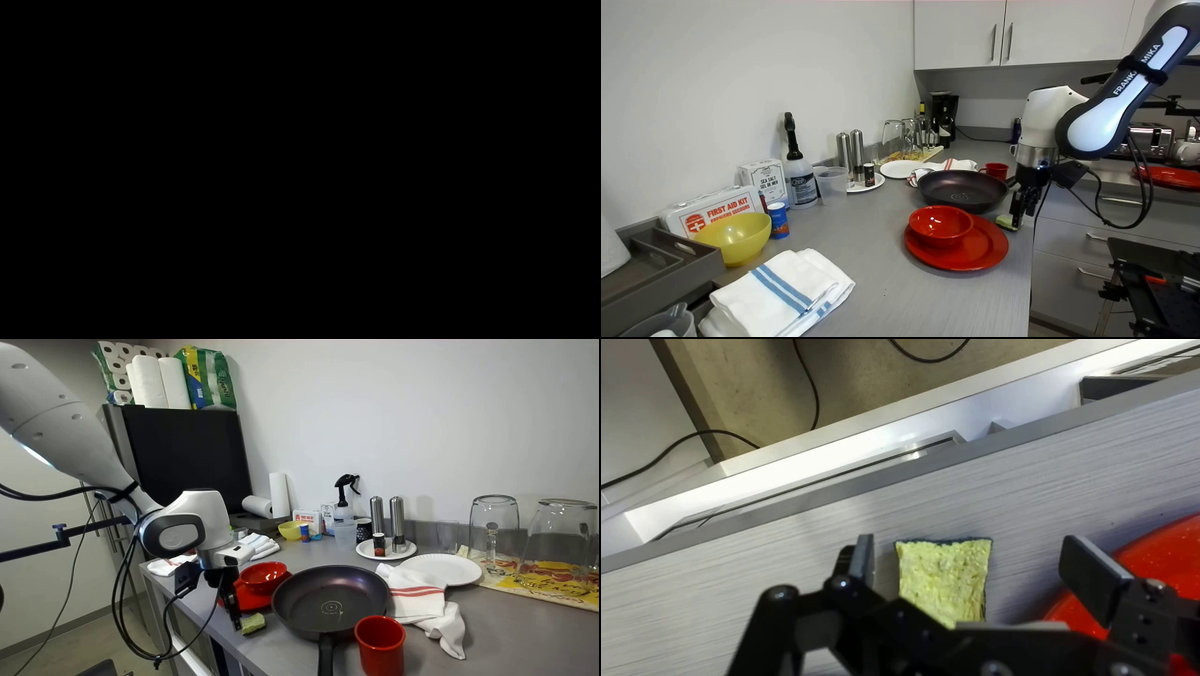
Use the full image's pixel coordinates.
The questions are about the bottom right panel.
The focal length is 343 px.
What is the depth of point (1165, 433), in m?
0.173
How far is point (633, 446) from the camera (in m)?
0.775
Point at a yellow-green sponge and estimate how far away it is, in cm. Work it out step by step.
Location: (945, 578)
Edge pixels: (898, 585), (985, 582)
Span in pixels = √((985 − 898)² + (585 − 582)²) = 87 px
Actual span ≈ 4.6 cm
Distance = focal length × actual span ÷ span in pixels = 343 × 4.6 ÷ 87 = 18.1 cm
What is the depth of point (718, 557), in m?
0.201
